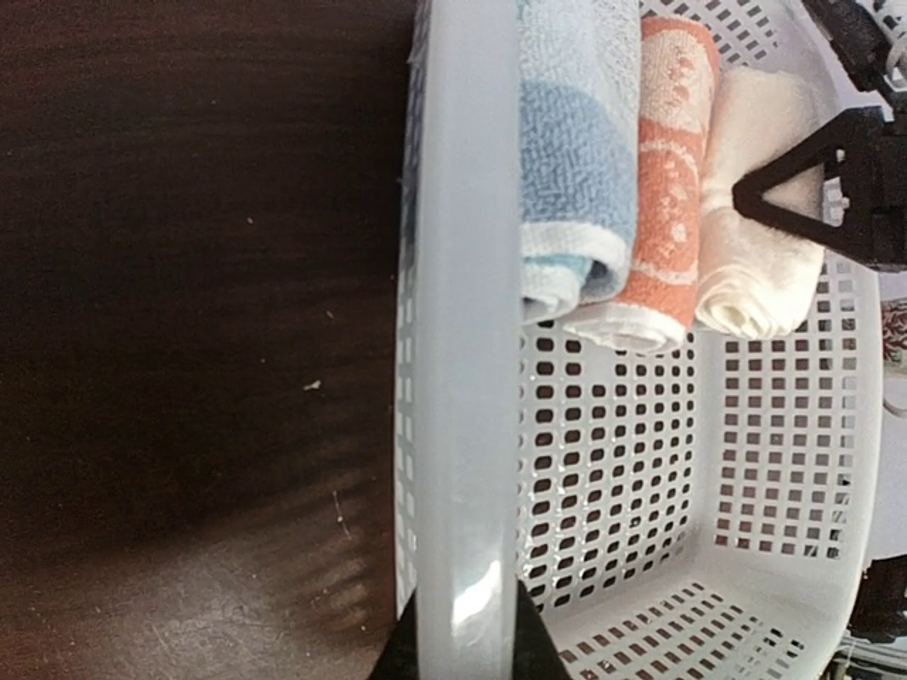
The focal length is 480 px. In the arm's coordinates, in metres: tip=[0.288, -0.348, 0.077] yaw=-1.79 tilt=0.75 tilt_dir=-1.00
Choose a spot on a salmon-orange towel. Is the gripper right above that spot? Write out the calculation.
Salmon-orange towel: pixel (646, 319)
Spot straight below the gripper: (358, 525)
Offset right in the picture ≈ 0.073 m
Offset up in the picture ≈ 0.068 m
Picture right, in the arm's axes = (cos(yaw), sin(yaw)) = (cos(-1.79), sin(-1.79)) = (-0.217, -0.976)
Picture up, in the arm's axes = (-sin(yaw), cos(yaw)) = (0.976, -0.217)
Move = offset right * picture right + offset up * picture up = 0.073 * (-0.217, -0.976) + 0.068 * (0.976, -0.217) = (0.051, -0.086) m
New position = tip + move = (0.288, -0.348) + (0.051, -0.086) = (0.339, -0.434) m
Distance to move = sqrt(0.051^2 + (-0.086)^2) = 0.100 m
Lined up (within 0.02 m)? 0.100 >= 0.02, so no
